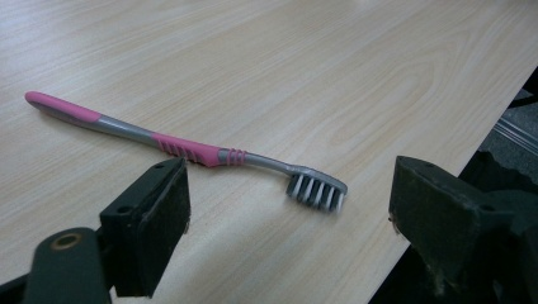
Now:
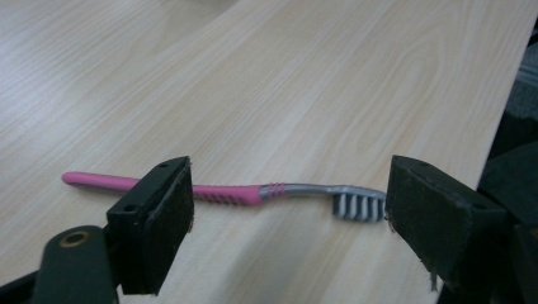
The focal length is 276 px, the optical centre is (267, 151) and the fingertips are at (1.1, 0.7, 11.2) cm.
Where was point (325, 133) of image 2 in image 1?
[303, 118]
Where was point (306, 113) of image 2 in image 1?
[289, 96]
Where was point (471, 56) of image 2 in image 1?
[466, 84]
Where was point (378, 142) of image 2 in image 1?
[353, 139]
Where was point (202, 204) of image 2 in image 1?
[161, 155]
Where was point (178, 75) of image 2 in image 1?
[175, 34]
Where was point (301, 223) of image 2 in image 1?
[253, 195]
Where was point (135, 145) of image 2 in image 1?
[112, 85]
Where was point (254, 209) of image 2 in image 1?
[210, 171]
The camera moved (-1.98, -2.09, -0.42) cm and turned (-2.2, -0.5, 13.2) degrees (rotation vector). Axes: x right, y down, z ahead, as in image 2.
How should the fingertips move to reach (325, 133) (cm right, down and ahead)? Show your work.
In image 1: (303, 118)
Lens distortion: small
Without the rotation = (303, 118) rotated by (2.2, 0.5, -13.2) degrees = (296, 100)
Shift in y = 100 - 133 = -33 px
Pixels from centre = 100 - 151 = -51 px
Depth = (focal length · move down - pixels from centre · move ahead) / shift = (276 · (-2.09) - (-51) · (-0.42)) / (-33) = (-576.84 - 21.42) / (-33) = -598.26 / (-33) = 18.1 cm
Right of the camera = (x - centre x) · depth / focal length = (325 - 267) · 18.1 / 276 = 3.8 cm
Down from the camera = (y - centre y) · depth / focal length = (133 - 151) · 18.1 / 276 = -1.2 cm
From the fingertips = (right, down, depth) - fingertips = (3.8, -1.2, 18.1) - (1.1, 0.7, 11.2) = (2.7, -1.9, 6.9) cm
Would closing now pinch that exact spot? no
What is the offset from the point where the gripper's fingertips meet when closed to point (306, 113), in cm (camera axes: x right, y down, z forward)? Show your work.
In image 1: (289, 96)
Lens distortion: small
Without the rotation = (289, 96) rotated by (2.2, 0.5, -13.2) degrees = (277, 81)
Shift in y = 81 - 113 = -32 px
Pixels from centre = 81 - 151 = -70 px
Depth = (focal length · move down - pixels from centre · move ahead) / shift = (276 · (-2.09) - (-70) · (-0.42)) / (-32) = (-576.84 - 29.4) / (-32) = -606.24 / (-32) = 18.9 cm
Right of the camera = (x - centre x) · depth / focal length = (306 - 267) · 18.9 / 276 = 2.7 cm
Down from the camera = (y - centre y) · depth / focal length = (113 - 151) · 18.9 / 276 = -2.6 cm
From the fingertips = (right, down, depth) - fingertips = (2.7, -2.6, 18.9) - (1.1, 0.7, 11.2) = (1.6, -3.3, 7.7) cm
Would closing now pinch that exact spot? no
